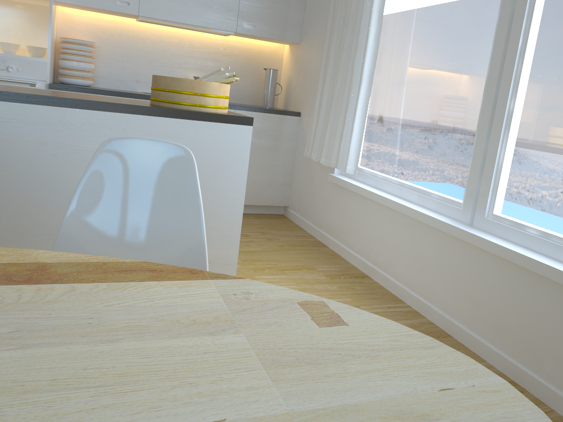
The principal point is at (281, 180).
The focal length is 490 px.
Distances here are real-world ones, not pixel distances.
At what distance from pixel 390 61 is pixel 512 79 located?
108 centimetres

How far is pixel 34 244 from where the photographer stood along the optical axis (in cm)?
201

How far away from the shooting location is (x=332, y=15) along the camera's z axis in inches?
145

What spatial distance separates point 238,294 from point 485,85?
204 cm

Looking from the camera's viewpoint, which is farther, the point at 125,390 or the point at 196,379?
the point at 196,379

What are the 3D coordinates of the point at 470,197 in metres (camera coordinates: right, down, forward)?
(0.95, 0.09, 2.44)

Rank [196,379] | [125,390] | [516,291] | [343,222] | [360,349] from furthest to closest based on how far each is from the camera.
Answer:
[343,222] > [516,291] > [360,349] > [196,379] > [125,390]

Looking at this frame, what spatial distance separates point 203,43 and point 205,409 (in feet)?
13.9

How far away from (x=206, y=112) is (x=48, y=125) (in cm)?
64

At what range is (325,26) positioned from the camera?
12.8ft

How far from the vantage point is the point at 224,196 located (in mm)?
2266

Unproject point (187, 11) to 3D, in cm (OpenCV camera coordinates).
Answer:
(-76, -137, 395)

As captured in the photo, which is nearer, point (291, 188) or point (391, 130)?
point (391, 130)

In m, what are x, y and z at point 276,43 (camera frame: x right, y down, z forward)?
(-0.05, -1.31, 4.67)

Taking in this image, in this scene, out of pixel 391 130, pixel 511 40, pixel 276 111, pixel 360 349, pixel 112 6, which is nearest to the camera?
pixel 360 349

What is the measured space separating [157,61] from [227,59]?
0.64 m

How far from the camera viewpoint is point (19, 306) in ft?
2.22

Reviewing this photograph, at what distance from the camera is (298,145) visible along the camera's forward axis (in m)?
4.29

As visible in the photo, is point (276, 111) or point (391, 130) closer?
point (391, 130)

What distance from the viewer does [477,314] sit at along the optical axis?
2278 millimetres

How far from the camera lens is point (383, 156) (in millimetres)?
3223

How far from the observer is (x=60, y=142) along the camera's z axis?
6.45 feet

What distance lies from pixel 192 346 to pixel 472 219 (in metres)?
2.11
